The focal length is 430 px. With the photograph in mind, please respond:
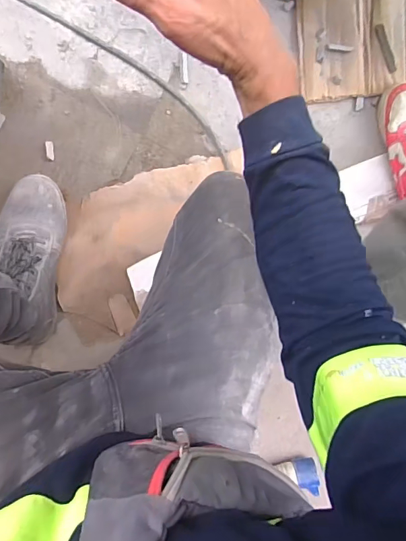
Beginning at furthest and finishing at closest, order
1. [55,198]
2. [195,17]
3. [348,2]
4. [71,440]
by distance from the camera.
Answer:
[348,2], [55,198], [71,440], [195,17]

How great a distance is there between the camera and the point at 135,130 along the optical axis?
2.543 feet

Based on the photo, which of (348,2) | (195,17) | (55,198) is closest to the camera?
(195,17)

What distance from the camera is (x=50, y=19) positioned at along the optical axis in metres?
0.735

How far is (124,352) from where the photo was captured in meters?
0.478

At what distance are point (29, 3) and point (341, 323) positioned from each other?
76.6 cm

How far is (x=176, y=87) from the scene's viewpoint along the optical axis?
2.571ft

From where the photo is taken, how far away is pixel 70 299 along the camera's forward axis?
0.774 meters

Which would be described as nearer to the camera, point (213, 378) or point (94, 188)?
point (213, 378)

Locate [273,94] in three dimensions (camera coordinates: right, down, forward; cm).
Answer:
(5.3, -13.4, 32.4)

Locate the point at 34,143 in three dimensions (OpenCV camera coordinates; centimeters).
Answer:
(-30.3, -22.9, 74.6)

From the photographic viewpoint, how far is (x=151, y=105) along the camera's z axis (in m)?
0.779

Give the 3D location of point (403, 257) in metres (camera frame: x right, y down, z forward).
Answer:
(0.227, -0.015, 0.496)

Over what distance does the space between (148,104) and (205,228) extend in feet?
1.213

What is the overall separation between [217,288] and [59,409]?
8.58 inches

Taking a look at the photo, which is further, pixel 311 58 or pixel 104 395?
pixel 311 58

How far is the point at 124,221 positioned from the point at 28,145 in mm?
218

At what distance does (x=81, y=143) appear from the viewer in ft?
2.491

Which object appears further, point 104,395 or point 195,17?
point 104,395

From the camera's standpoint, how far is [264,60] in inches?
12.46

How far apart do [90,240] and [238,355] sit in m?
0.398

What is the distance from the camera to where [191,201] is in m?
0.561
